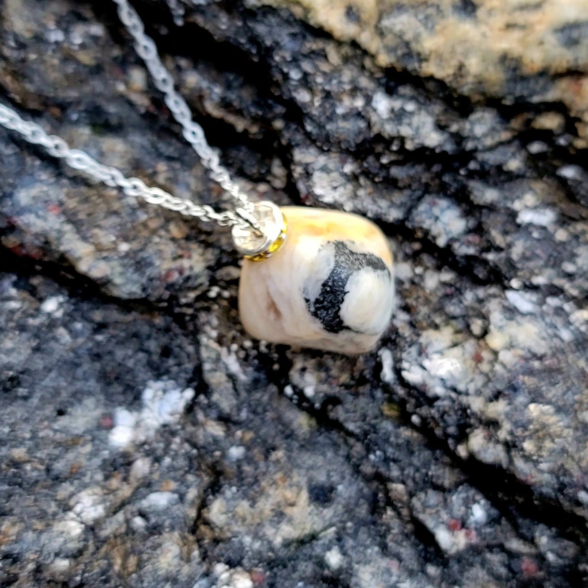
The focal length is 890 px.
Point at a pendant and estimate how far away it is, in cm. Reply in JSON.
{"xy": [315, 279], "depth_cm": 8.9}
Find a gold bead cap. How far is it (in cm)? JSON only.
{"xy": [264, 233], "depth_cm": 8.9}
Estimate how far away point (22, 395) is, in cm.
8.9
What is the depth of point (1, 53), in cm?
8.7
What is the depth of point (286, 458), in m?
0.092
